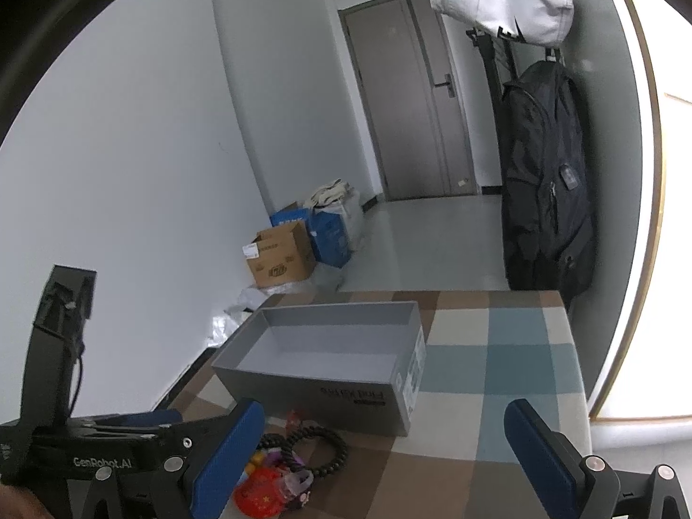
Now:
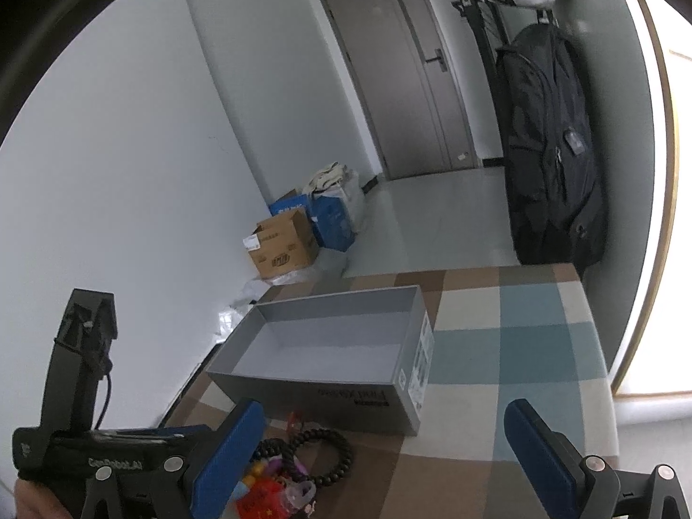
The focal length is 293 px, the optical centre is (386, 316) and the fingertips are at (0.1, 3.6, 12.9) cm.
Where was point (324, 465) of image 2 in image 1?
[321, 458]
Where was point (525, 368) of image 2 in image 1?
[508, 381]
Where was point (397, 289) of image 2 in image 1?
[396, 303]
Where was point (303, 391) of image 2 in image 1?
[305, 388]
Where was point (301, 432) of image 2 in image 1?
[300, 428]
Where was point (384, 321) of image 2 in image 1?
[382, 332]
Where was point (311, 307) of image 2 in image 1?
[313, 315]
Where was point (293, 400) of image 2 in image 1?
[294, 398]
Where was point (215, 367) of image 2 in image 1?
[220, 362]
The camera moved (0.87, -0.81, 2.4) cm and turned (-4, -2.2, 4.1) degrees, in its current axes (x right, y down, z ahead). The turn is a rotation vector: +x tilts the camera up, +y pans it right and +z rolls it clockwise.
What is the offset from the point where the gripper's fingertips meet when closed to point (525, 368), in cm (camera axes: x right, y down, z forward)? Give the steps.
Same point in image 1: (508, 381)
Lens distortion: too large to triangulate
Depth by eye ≈ 20.8 cm
Right of the camera ≈ 10.8 cm
Down from the camera ≈ 4.1 cm
From the fingertips = (right, down, depth) − fingertips = (10.8, 4.1, 20.8) − (0.1, 3.6, 12.9) = (10.7, 0.5, 7.9) cm
Would the fingertips close on that exact spot? no
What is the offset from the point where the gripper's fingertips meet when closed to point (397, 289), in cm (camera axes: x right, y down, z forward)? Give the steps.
Same point in image 1: (396, 303)
Lens distortion: small
Corrected for the turn = (396, 303) rotated by (4, 2.2, -4.1) degrees = (406, 281)
Parallax in x = 406 − 397 = 9 px, too small to triangulate
Depth by eye ≈ 23.4 cm
Right of the camera = (x − centre x) × depth ÷ focal length = (397 − 386) × 23.4 ÷ 293 = 0.9 cm
Down from the camera = (y − centre y) × depth ÷ focal length = (289 − 316) × 23.4 ÷ 293 = -2.2 cm
From the fingertips = (right, down, depth) − fingertips = (0.9, -2.2, 23.4) − (0.1, 3.6, 12.9) = (0.8, -5.8, 10.5) cm
Would the fingertips close on that exact spot? no
